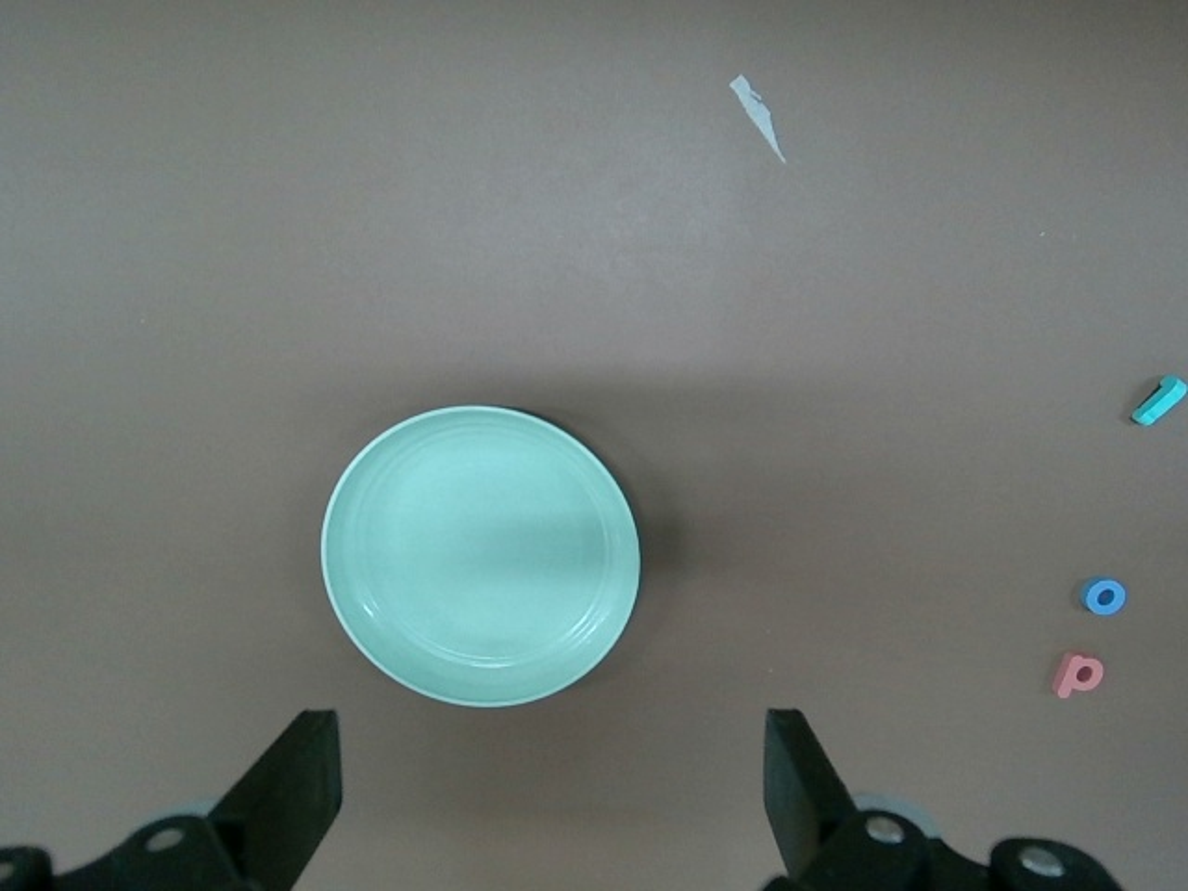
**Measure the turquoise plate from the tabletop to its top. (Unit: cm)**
approx. 2.4 cm

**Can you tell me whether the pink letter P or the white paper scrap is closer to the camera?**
the white paper scrap

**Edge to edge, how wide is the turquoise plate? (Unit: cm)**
approx. 19.8 cm

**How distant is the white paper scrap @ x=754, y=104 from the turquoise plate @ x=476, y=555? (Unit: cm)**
approx. 32.1 cm

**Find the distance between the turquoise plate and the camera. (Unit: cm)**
approx. 46.8 cm

